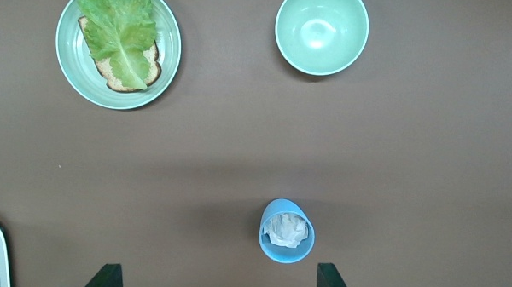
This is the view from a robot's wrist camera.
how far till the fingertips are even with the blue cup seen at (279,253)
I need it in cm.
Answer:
32
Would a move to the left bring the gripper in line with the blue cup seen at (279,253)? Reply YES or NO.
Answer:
NO.
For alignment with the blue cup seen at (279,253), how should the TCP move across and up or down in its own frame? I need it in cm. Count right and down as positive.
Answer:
[7, 13]
